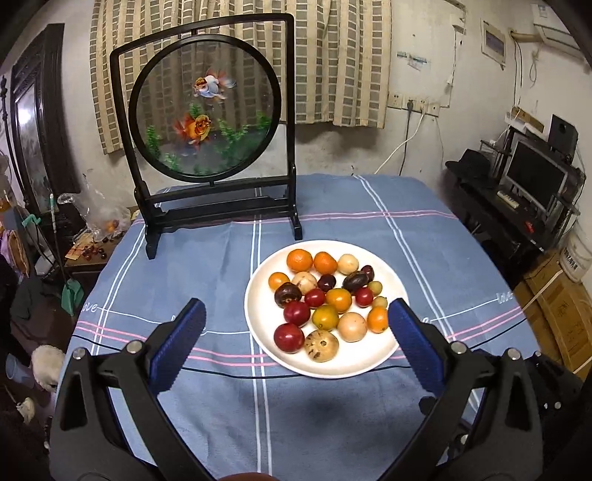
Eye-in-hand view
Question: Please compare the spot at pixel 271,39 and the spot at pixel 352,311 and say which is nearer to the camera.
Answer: the spot at pixel 352,311

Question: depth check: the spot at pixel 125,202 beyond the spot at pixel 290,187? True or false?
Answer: true

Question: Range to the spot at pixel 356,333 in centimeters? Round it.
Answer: approx. 29 centimeters

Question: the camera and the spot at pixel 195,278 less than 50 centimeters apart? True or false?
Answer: true

